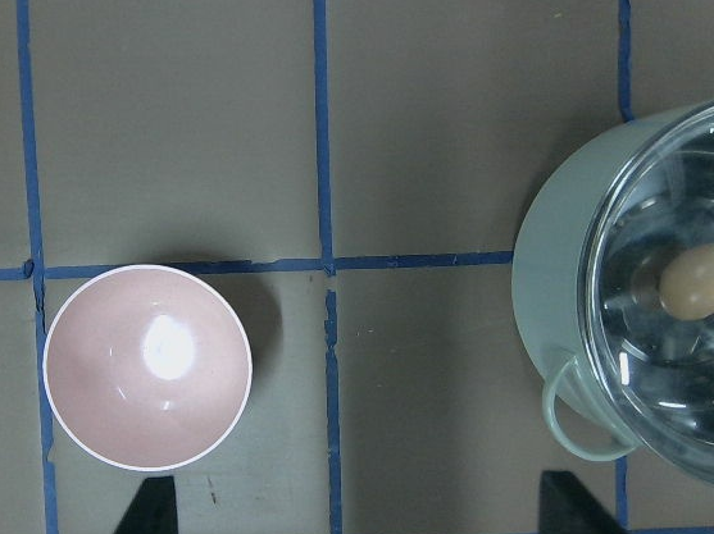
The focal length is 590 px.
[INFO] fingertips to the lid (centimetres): right: 22.5, up: 2.8, forward: 25.7
